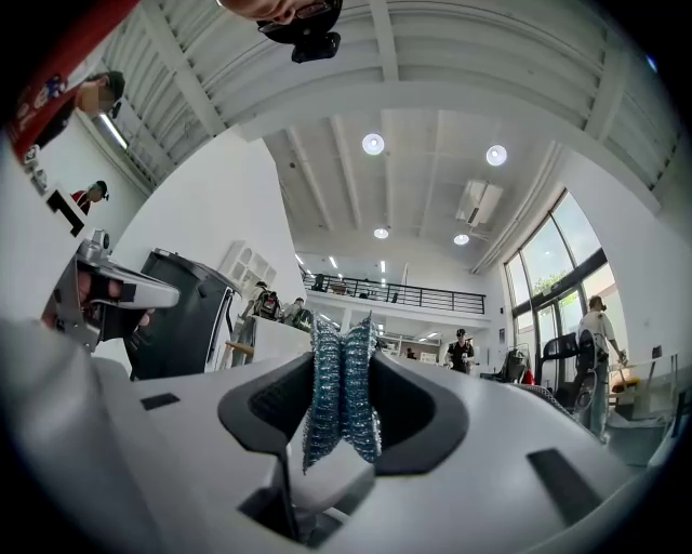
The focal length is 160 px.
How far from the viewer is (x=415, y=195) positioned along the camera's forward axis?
4.998 meters

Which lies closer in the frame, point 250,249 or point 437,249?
point 250,249

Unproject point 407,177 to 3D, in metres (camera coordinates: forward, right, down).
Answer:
(4.568, 1.923, -3.073)

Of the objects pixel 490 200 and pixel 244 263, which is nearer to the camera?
pixel 244 263

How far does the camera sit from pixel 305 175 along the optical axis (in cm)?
532.4

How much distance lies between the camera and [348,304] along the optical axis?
603.6 centimetres

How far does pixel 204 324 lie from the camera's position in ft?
2.632

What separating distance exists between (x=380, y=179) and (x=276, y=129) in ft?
15.777

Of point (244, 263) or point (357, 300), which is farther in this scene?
point (357, 300)

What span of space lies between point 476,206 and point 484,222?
1.144m

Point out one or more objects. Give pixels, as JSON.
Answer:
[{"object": "scrubber", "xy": [343, 395]}]

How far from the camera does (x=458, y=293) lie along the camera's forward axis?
16.999ft

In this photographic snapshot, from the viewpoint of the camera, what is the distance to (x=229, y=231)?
213.9 centimetres

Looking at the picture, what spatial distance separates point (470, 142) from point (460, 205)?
1.807m

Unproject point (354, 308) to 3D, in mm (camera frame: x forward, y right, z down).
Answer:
(5932, 279, 1267)

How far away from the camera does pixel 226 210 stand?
6.486 ft

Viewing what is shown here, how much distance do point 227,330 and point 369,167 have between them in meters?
5.760

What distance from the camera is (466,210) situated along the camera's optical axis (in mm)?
3812
